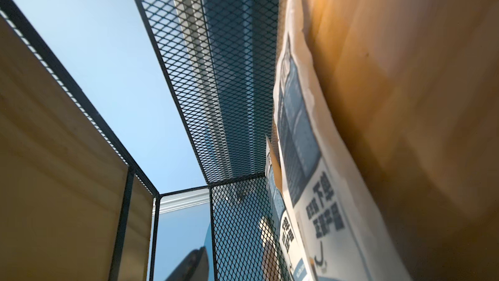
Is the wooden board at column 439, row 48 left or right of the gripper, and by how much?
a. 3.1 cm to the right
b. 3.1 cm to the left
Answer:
a. 3.1 cm to the right
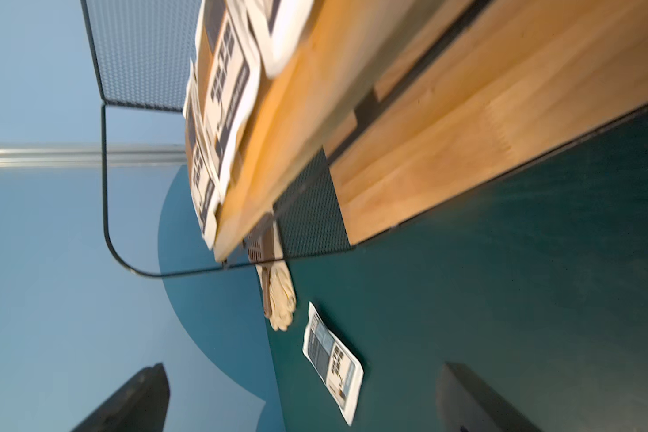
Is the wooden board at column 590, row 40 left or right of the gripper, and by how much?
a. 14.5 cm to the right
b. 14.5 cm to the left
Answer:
a. 14.5 cm to the right
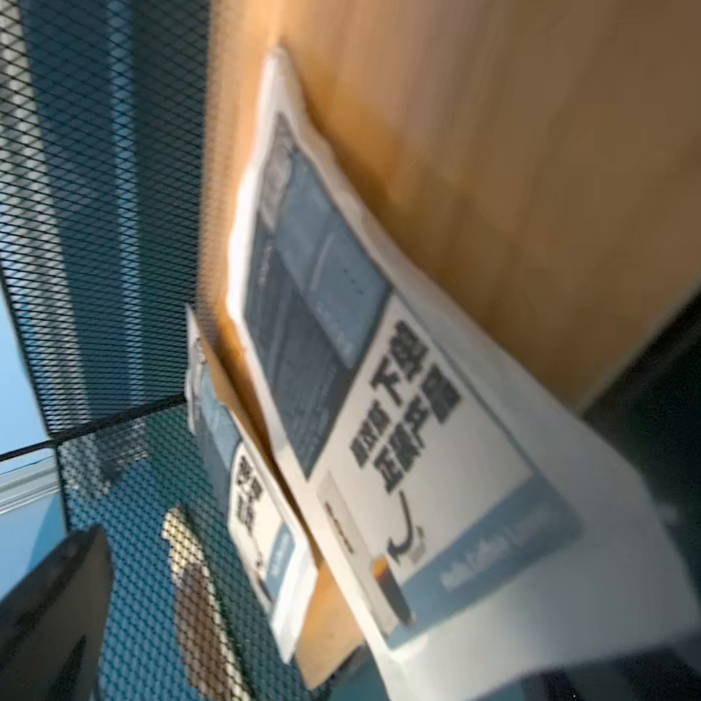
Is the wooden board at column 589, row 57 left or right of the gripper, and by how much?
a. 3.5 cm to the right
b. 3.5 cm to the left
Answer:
a. 3.5 cm to the right
